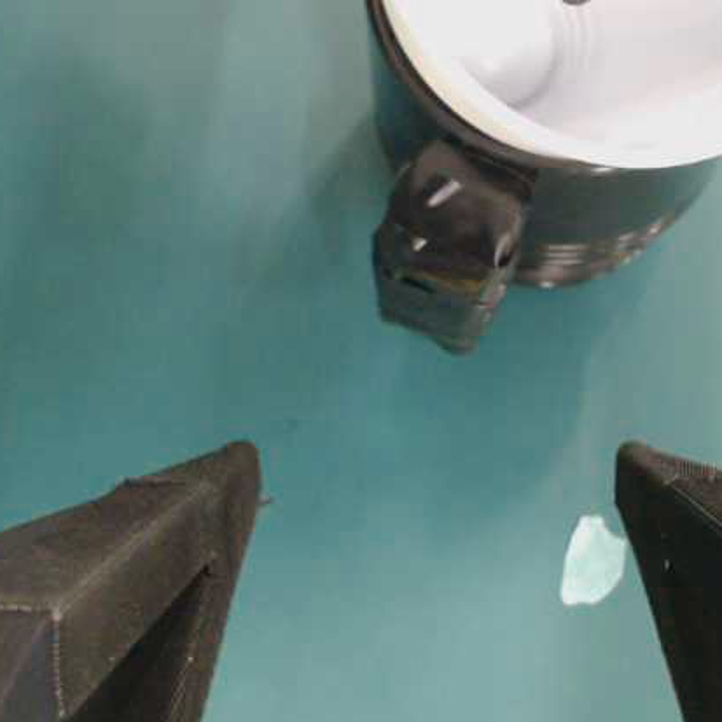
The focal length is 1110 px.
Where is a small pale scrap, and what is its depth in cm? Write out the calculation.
Location: (593, 558)
Endpoints: (589, 603), (600, 516)
Span in the image = √((600 - 589)² + (603 - 516)²) = 88 px
True span ≈ 1.8 cm
Distance from the camera = focal length · true span / span in the image = 1110 · 1.8 / 88 = 22.7 cm
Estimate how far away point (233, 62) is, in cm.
25.5
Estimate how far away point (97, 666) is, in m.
0.104
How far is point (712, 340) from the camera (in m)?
0.244
